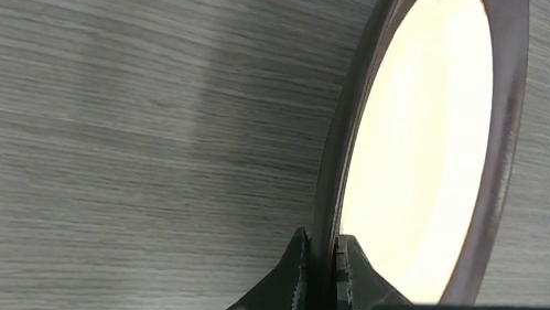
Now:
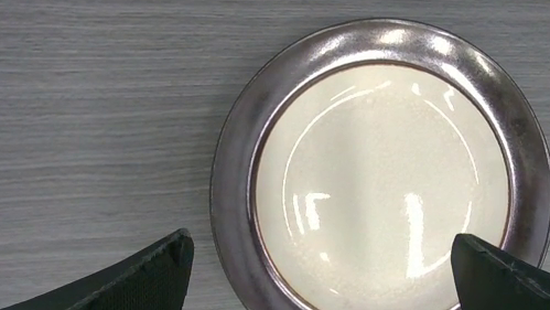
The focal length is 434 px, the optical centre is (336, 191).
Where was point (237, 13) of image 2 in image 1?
out of view
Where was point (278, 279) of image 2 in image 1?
hidden
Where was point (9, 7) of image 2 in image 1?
out of view
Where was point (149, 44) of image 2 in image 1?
out of view
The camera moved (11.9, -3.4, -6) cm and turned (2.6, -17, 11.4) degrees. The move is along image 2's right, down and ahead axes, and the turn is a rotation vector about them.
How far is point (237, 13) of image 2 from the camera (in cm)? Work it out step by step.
Same point in image 1: out of view, so can't triangulate
Depth ≈ 28.3 cm
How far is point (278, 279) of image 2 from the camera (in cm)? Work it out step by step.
Same point in image 1: hidden, so can't triangulate
Depth ≈ 26.4 cm
